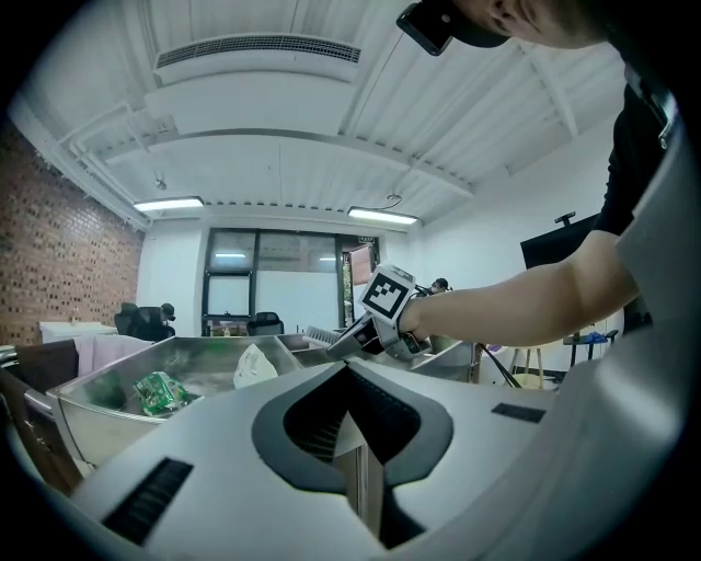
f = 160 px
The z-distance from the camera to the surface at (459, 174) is 85 in.
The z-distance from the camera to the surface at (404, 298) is 9 in.
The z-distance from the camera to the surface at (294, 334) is 23 in.
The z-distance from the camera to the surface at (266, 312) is 79 in.
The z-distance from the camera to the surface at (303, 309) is 119 in.
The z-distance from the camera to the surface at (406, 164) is 74 in.
